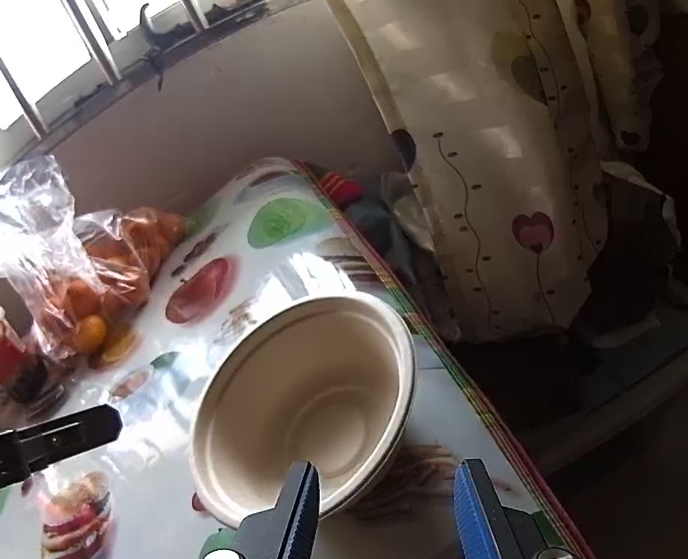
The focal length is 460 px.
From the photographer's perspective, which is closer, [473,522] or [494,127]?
[473,522]

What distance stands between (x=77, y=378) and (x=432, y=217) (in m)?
0.42

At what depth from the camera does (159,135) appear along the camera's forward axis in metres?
0.61

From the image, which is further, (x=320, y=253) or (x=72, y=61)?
(x=72, y=61)

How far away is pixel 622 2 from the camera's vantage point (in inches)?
19.44

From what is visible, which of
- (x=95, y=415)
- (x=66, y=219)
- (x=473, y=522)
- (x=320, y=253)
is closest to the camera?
(x=473, y=522)

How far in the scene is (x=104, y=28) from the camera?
57.5 cm

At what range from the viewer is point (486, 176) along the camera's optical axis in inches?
16.39

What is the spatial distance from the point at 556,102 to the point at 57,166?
565mm

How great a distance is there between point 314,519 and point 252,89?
0.63 meters

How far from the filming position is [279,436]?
0.835 ft

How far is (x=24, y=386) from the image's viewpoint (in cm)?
45.0

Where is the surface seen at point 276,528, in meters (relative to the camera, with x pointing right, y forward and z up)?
(-0.015, 0.086, -0.051)

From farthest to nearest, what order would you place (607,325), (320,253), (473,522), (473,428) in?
(607,325) > (320,253) > (473,428) > (473,522)

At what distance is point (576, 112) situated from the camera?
1.358 feet

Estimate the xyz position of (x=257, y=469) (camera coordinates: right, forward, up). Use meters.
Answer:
(-0.049, 0.234, -0.102)

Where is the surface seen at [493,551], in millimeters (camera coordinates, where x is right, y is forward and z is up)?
(28, 73, -51)

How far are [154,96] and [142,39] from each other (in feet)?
0.39

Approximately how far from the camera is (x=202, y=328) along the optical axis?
395 mm

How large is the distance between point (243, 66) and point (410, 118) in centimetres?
30.8

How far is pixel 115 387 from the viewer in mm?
390

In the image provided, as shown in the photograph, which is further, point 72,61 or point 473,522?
point 72,61

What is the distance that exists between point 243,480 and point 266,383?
6.1 cm
